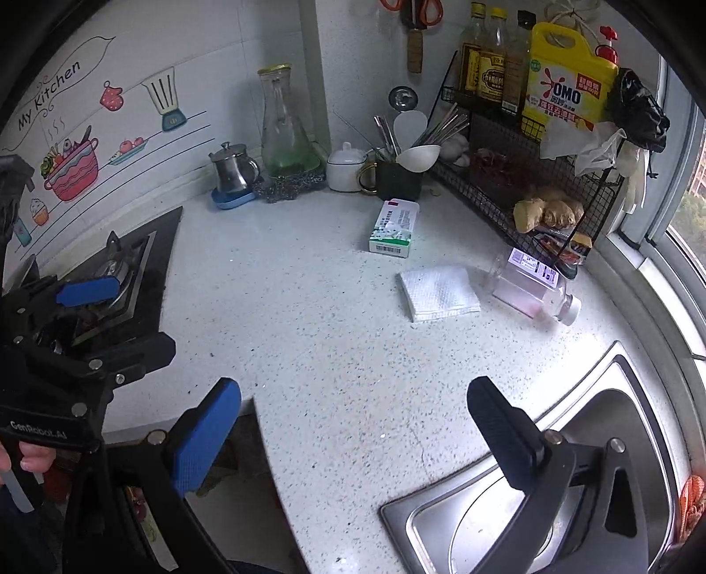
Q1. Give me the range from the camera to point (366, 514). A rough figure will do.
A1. 7 inches

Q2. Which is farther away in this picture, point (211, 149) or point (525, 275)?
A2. point (211, 149)

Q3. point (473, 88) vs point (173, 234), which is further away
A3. point (173, 234)

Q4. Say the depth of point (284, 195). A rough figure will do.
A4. 19 inches

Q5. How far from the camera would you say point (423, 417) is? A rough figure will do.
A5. 10 inches

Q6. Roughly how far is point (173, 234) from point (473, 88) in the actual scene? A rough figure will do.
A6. 26 inches

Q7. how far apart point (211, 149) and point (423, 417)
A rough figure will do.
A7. 27 inches

